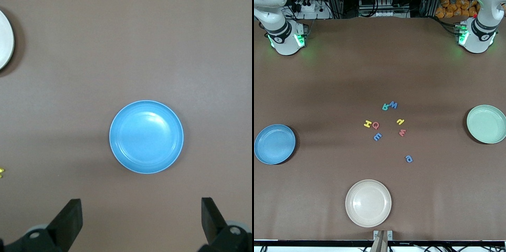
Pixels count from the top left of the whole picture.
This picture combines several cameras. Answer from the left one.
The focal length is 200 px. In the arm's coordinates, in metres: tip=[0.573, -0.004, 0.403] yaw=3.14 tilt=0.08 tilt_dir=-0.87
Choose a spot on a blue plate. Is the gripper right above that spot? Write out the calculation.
Blue plate: at (146, 136)
Spot straight below the gripper: (157, 140)
Offset right in the picture ≈ -0.030 m
Offset up in the picture ≈ 0.011 m
Picture right, in the arm's axes = (cos(yaw), sin(yaw)) = (cos(3.14), sin(3.14)) = (-1.000, 0.002)
Picture up, in the arm's axes = (-sin(yaw), cos(yaw)) = (-0.002, -1.000)
Move = offset right × picture right + offset up × picture up = -0.030 × (-1.000, 0.002) + 0.011 × (-0.002, -1.000) = (0.030, -0.011) m
Target = tip + move = (0.573, -0.004) + (0.030, -0.011) = (0.603, -0.015) m
Length of the move = √(0.030² + (-0.011)²) = 0.032 m
Lined up (within 0.02 m)? 0.032 ≥ 0.02, so no
